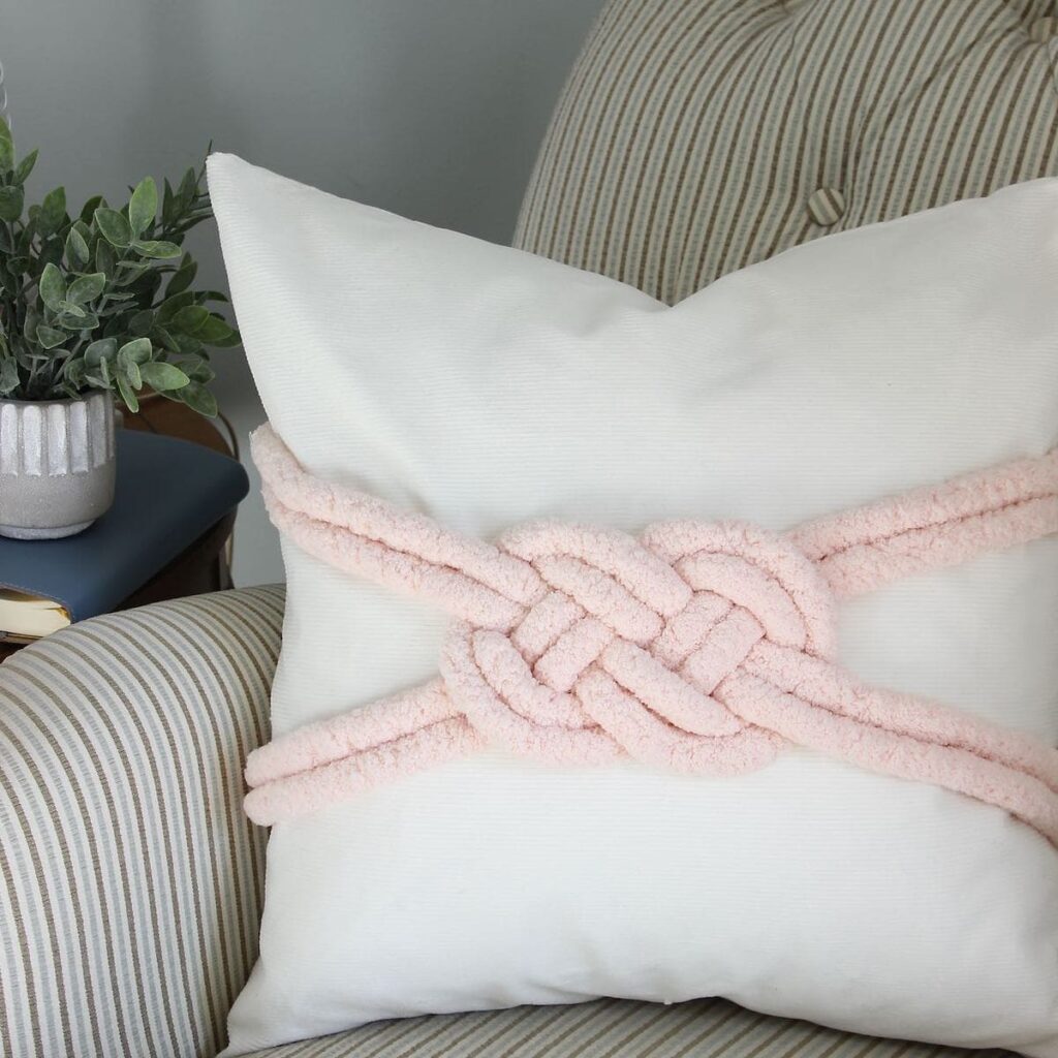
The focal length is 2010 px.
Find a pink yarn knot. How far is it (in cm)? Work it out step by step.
Pixel: (638, 643)
Edge pixels: (447, 684), (832, 604)
Span in pixels = √((832 − 447)² + (684 − 604)²) = 393 px
Actual span ≈ 20.5 cm
Depth = focal length × actual span / span in pixels = 2010 × 20.5 / 393 = 104.8 cm
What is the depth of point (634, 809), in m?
1.056
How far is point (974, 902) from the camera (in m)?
1.066
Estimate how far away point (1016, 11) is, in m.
1.336
